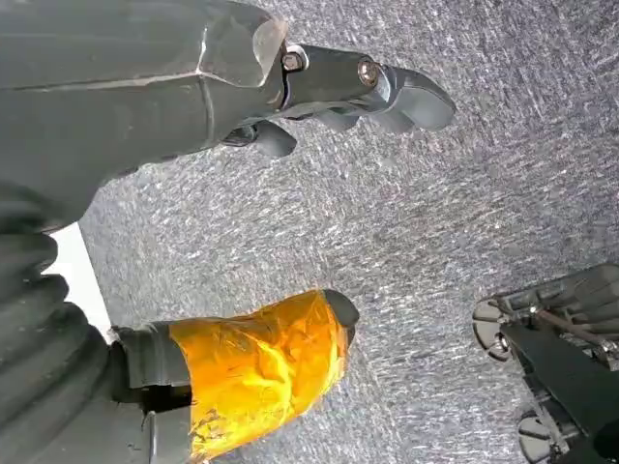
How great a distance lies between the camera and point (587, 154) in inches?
18.27

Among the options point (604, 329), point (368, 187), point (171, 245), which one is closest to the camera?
point (604, 329)

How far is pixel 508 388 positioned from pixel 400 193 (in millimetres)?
317

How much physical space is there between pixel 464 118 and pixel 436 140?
4.7 cm

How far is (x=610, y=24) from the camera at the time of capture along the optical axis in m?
0.431

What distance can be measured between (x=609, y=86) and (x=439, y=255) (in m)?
0.291

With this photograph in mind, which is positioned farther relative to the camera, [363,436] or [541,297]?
[363,436]

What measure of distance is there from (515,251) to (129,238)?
2.991 feet

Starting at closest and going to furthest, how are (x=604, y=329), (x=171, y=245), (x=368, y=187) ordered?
(x=604, y=329) < (x=368, y=187) < (x=171, y=245)

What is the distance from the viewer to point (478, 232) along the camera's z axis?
55.8cm

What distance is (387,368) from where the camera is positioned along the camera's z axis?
69.1cm

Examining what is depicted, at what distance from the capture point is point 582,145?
18.32 inches

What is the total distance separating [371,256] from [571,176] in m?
0.305

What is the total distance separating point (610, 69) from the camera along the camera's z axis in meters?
0.438

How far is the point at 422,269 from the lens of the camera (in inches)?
24.38

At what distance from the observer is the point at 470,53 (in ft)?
1.721

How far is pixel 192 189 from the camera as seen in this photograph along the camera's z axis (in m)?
0.899

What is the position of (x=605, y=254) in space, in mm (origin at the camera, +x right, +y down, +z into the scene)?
(351, 27, 468)

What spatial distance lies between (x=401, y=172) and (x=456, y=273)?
166 mm

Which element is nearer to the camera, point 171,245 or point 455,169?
point 455,169

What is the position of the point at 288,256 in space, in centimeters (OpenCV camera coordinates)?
(-3.6, 4.5, 77.6)

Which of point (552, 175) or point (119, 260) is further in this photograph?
point (119, 260)

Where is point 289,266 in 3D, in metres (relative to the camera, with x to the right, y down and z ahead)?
(-0.034, 0.063, 0.778)
